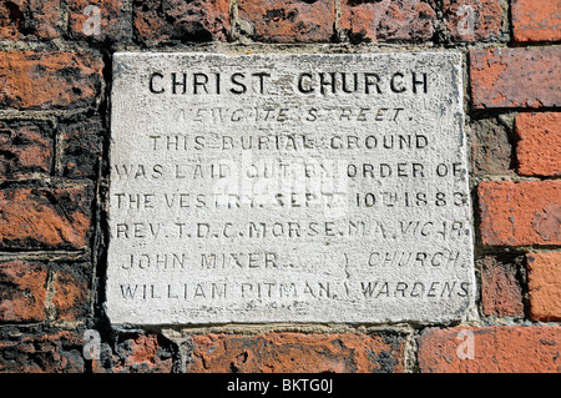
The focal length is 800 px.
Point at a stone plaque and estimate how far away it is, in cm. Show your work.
Pixel: (288, 190)
Edges: (111, 190), (468, 190)
Span in pixels = 468 − 111 = 357 px
Actual span ≈ 38.6 cm
Distance = focal length × actual span ÷ span in pixels = 800 × 38.6 ÷ 357 = 86.5 cm
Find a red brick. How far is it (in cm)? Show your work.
Pixel: (297, 352)
Edges: (192, 354), (402, 352)
Span in pixels = √((402 − 192)² + (354 − 352)²) = 210 px
Actual span ≈ 22.3 cm
Distance = focal length × actual span ÷ span in pixels = 800 × 22.3 ÷ 210 = 85.0 cm
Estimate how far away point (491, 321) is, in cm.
85.1
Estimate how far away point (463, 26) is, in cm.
88.7
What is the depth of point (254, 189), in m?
0.86
